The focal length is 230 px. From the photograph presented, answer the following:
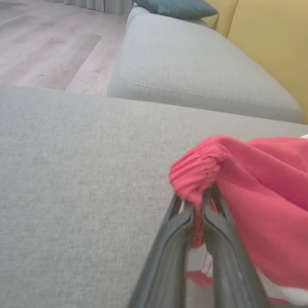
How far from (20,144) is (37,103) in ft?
0.35

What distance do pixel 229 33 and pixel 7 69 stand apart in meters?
1.26

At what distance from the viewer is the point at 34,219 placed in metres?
0.19

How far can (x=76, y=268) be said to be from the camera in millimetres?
161

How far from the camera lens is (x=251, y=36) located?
1085 mm

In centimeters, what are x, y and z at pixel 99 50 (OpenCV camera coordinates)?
(-40.0, -77.6, 182.3)

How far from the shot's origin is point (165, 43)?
2.570 feet

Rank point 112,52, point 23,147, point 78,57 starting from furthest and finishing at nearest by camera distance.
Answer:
1. point 112,52
2. point 78,57
3. point 23,147

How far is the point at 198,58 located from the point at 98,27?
6.952ft

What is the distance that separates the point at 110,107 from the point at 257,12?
3.562ft

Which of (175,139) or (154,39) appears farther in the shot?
(154,39)

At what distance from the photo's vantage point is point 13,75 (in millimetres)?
1254

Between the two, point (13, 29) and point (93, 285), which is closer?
point (93, 285)

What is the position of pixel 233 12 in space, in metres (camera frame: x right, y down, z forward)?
(0.504, -0.905, 1.402)

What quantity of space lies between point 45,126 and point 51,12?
113.70 inches

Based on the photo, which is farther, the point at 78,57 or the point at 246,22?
the point at 78,57

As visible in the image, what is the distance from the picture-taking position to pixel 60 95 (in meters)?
0.38

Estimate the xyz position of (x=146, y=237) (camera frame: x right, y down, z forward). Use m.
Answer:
(-0.005, 0.066, 0.181)

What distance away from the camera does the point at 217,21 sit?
1.61 m

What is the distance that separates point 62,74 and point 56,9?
1.95m

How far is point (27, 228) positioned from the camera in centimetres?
18.2

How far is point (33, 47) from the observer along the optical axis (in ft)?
5.36

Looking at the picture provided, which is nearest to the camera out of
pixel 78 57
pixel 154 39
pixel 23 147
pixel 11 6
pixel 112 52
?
pixel 23 147
